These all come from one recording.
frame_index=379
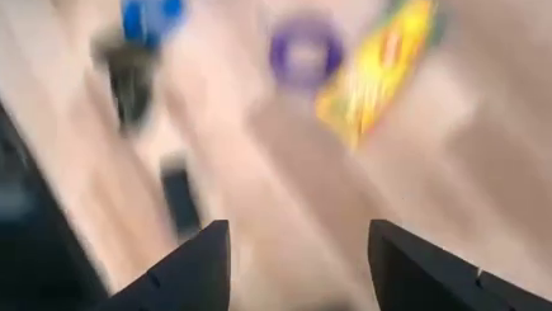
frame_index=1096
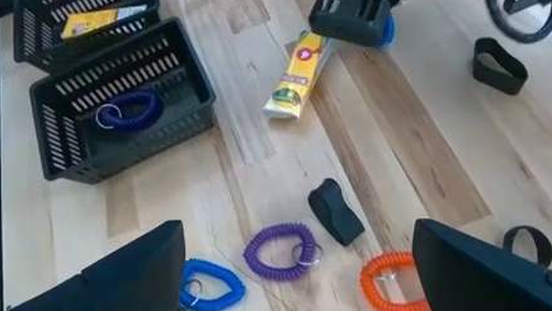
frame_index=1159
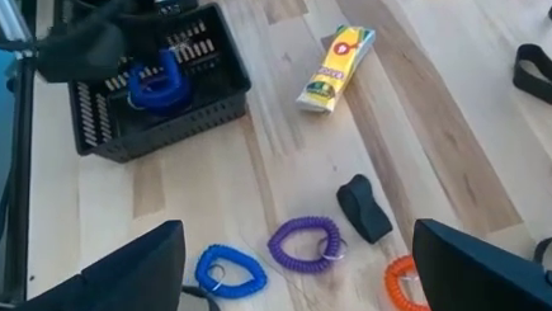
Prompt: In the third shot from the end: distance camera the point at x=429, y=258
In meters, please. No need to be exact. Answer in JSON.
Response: {"value_m": 0.08}

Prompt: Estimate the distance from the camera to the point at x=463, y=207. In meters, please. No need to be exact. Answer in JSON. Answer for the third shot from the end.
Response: {"value_m": 0.26}

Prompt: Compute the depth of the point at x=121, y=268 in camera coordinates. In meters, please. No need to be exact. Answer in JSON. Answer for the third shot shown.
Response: {"value_m": 0.07}

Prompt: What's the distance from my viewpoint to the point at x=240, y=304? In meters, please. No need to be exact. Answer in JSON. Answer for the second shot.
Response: {"value_m": 0.31}

